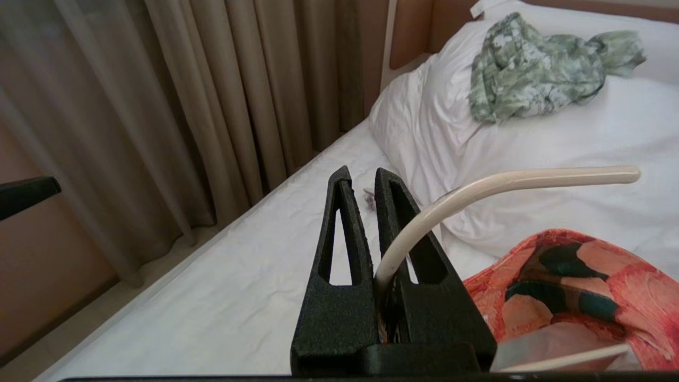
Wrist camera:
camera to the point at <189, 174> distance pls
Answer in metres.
Roughly 1.626 metres from the viewpoint.

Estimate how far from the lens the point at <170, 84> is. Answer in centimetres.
The camera is 145.8 centimetres from the point at <170, 84>.

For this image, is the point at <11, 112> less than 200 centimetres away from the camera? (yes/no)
yes

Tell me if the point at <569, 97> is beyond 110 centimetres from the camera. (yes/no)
no

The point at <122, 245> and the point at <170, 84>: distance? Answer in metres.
That's roughly 0.742 metres.

